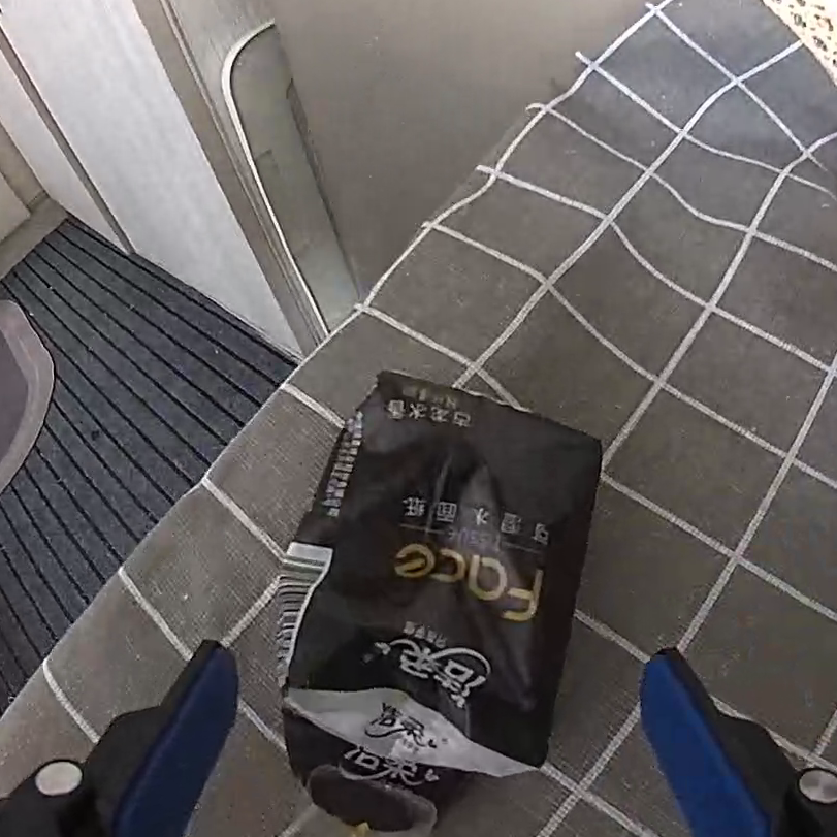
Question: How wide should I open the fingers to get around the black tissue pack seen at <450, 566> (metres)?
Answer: 0.058 metres

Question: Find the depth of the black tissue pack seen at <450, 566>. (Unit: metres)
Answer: 0.117 metres

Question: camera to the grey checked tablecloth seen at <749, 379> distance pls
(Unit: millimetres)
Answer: 157 millimetres

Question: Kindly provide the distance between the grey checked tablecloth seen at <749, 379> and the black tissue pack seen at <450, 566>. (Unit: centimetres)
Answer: 10.2 centimetres

